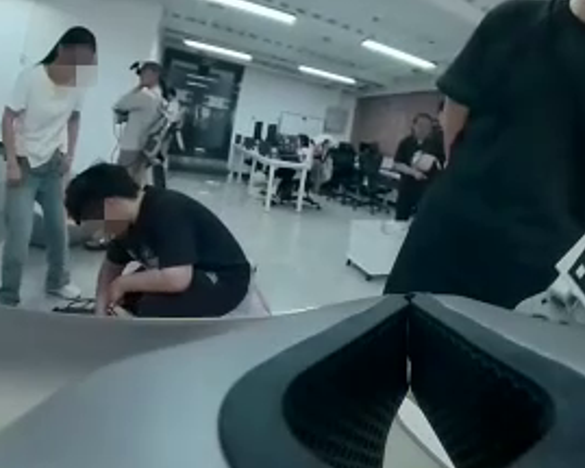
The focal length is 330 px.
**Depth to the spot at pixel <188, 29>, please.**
Roughly 185.9 in.

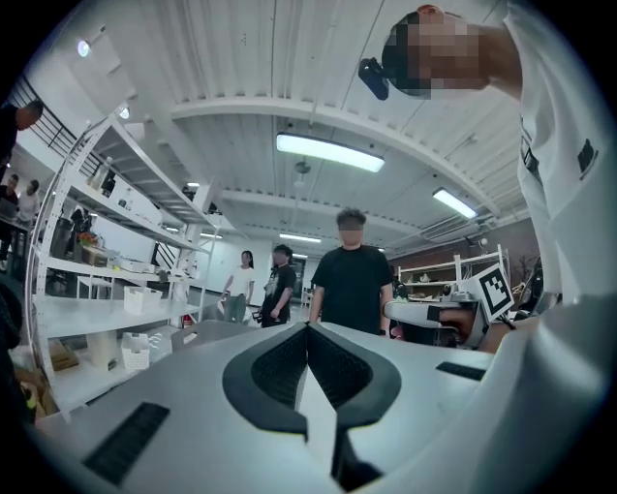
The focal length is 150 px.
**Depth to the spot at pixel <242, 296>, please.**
Roughly 89.3 in.

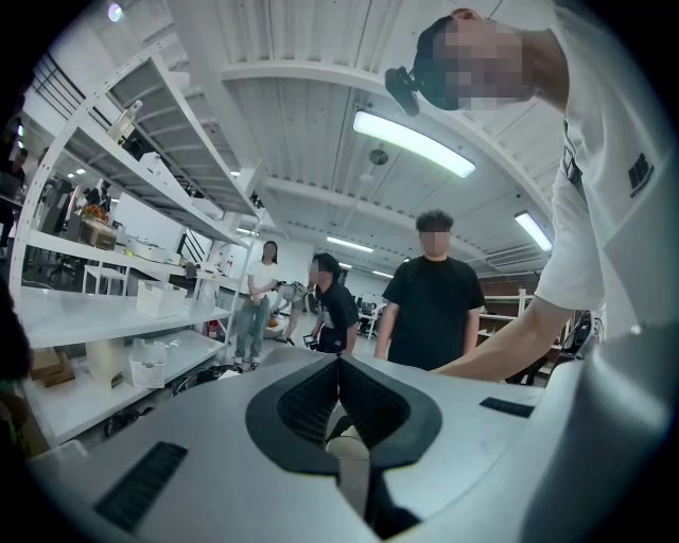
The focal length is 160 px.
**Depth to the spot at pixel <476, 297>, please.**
Roughly 33.2 in.

